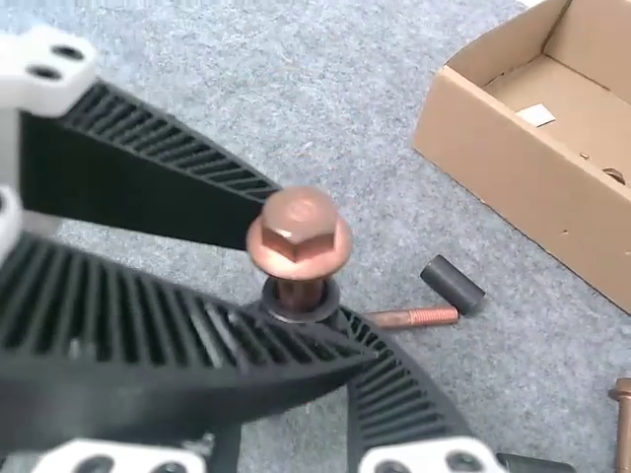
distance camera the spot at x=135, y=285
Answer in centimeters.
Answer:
7.3 cm.
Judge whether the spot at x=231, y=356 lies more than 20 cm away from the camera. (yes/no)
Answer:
No.
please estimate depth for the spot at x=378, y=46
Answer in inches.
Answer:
15.1 in.
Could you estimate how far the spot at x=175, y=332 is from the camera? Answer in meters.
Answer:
0.073 m.
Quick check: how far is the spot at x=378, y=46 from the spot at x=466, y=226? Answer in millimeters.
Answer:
187 mm.
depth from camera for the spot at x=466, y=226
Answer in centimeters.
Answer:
29.2 cm.
